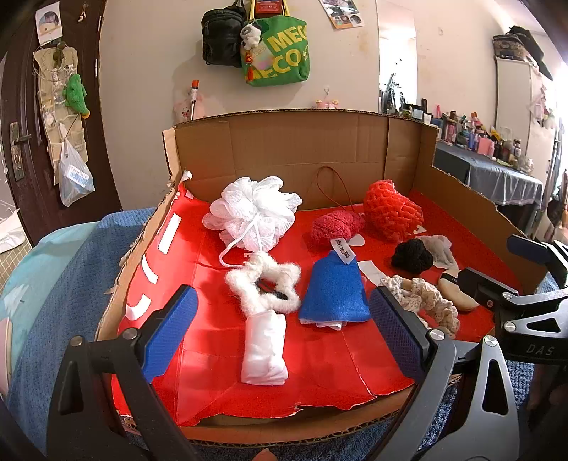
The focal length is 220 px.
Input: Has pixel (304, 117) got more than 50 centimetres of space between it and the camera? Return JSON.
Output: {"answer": false}
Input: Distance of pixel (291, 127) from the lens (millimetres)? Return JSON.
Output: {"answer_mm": 244}
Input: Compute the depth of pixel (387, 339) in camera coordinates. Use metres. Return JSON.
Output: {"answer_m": 0.083}
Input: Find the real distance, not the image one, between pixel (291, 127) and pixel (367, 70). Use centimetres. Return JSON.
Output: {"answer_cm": 115.3}
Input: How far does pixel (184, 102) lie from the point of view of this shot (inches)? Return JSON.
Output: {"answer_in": 37.4}
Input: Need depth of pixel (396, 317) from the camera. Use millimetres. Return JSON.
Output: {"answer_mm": 78}
